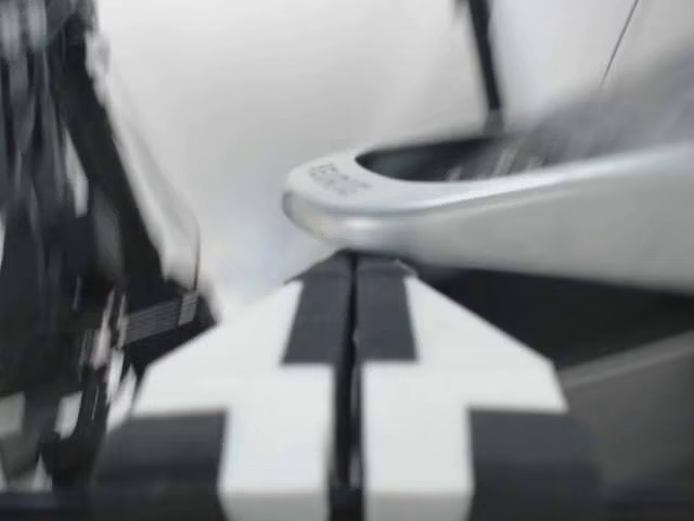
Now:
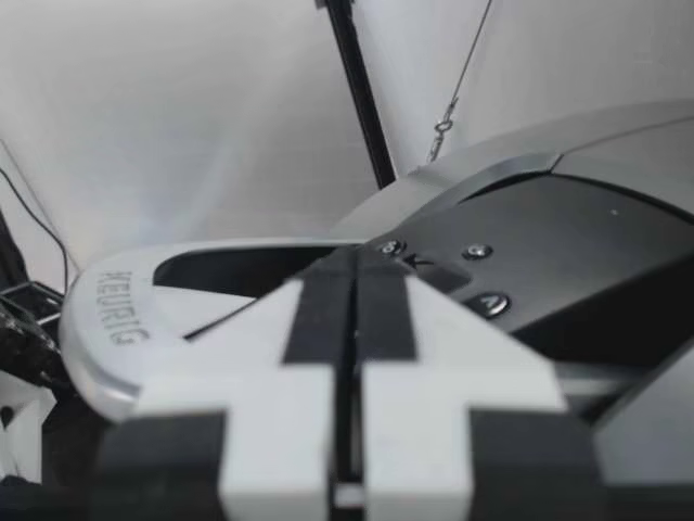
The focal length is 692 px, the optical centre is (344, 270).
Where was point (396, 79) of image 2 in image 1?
[526, 101]
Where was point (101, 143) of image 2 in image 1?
[232, 175]
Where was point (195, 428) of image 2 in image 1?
on the gripper
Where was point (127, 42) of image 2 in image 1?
[264, 78]
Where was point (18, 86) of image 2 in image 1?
[163, 120]
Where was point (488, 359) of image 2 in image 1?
on the gripper
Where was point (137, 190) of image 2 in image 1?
[262, 221]
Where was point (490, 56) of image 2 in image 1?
[631, 58]
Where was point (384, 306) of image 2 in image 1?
on the gripper
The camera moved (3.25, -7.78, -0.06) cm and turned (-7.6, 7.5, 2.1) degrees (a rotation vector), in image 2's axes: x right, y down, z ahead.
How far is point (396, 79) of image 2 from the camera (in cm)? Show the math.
Same point in image 1: (526, 101)
Lens distortion: small
Corrected for the turn = (526, 101) rotated by (7.6, -7.5, -2.1) degrees = (429, 0)
Disparity in y = 0 - 79 = -79 px
Pixels from centre = 0 - 270 = -270 px
Depth = (focal length × move down - pixels from centre × move ahead) / disparity = (692 × (-7.78) - (-270) × (-0.06)) / (-79) = (-5383.76 - 16.2) / (-79) = -5399.96 / (-79) = 68.4 cm
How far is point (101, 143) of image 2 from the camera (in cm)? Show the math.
Same point in image 1: (232, 175)
Lens distortion: small
Corrected for the turn = (232, 175) rotated by (7.6, -7.5, -2.1) degrees = (126, 81)
Disparity in y = 81 - 143 = -62 px
Pixels from centre = 81 - 270 = -189 px
Depth = (focal length × move down - pixels from centre × move ahead) / disparity = (692 × (-7.78) - (-189) × (-0.06)) / (-62) = (-5383.76 - 11.34) / (-62) = -5395.1 / (-62) = 87.0 cm
